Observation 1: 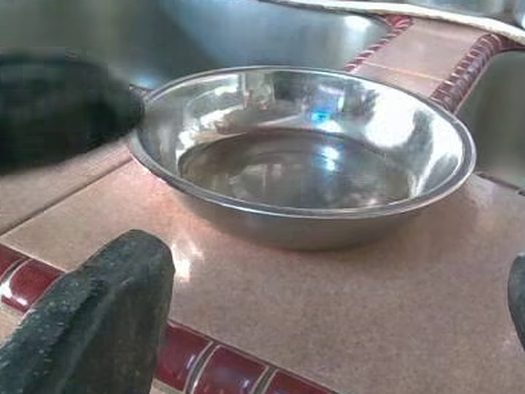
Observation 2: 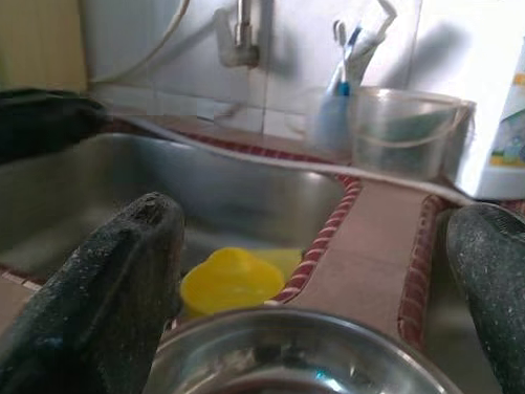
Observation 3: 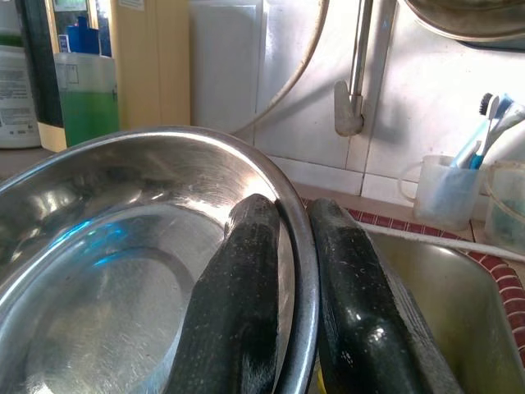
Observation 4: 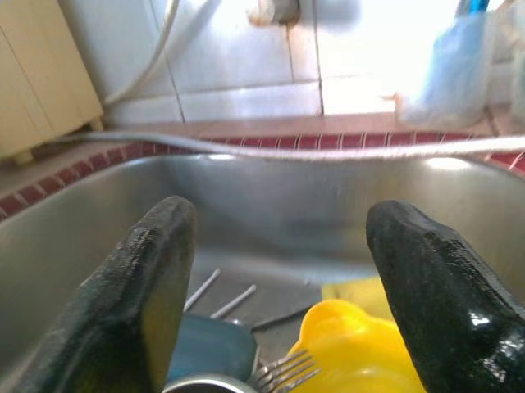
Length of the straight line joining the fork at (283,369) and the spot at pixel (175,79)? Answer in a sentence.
Between the fork at (283,369) and the spot at pixel (175,79), the distance is 34.7 centimeters.

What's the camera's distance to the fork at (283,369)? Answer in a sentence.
The distance from the camera to the fork at (283,369) is 21.5 centimeters.

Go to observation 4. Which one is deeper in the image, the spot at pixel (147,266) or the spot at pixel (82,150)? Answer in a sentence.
When the spot at pixel (82,150) and the spot at pixel (147,266) are compared by camera distance, the farther is the spot at pixel (82,150).

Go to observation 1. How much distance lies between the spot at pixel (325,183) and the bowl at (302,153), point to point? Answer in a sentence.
The distance from the spot at pixel (325,183) to the bowl at (302,153) is 2.8 centimeters.

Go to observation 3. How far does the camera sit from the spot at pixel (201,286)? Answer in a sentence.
The spot at pixel (201,286) is at a depth of 6.3 centimeters.

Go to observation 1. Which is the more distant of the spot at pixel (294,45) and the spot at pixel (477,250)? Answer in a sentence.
Measured from the camera, the farther of the spot at pixel (294,45) and the spot at pixel (477,250) is the spot at pixel (294,45).

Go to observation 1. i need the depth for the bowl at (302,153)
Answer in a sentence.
The bowl at (302,153) appears at a camera distance of 26.9 centimeters.

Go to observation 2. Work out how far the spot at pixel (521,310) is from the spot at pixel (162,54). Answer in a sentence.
The actual distance between the spot at pixel (521,310) and the spot at pixel (162,54) is close to 65.0 centimeters.

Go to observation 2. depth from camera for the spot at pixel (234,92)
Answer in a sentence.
Seen from the camera, the spot at pixel (234,92) lies at a depth of 62.0 centimeters.

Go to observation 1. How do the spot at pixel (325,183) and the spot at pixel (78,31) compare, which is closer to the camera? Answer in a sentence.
Of the spot at pixel (325,183) and the spot at pixel (78,31), nearest the camera position is the spot at pixel (325,183).

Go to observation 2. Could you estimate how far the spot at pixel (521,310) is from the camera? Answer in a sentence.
The image puts the spot at pixel (521,310) at a depth of 7.2 centimeters.

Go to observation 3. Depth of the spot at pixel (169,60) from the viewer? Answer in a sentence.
In camera coordinates, the spot at pixel (169,60) has a depth of 49.9 centimeters.

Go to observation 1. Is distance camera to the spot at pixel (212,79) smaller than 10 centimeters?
no

